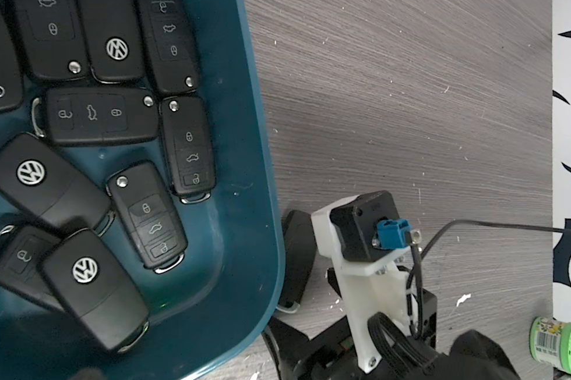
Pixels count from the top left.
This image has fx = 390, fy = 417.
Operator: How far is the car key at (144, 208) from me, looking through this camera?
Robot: The car key at (144, 208) sits about 24.1cm away.
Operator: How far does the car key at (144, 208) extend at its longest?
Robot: Around 6.5cm long.
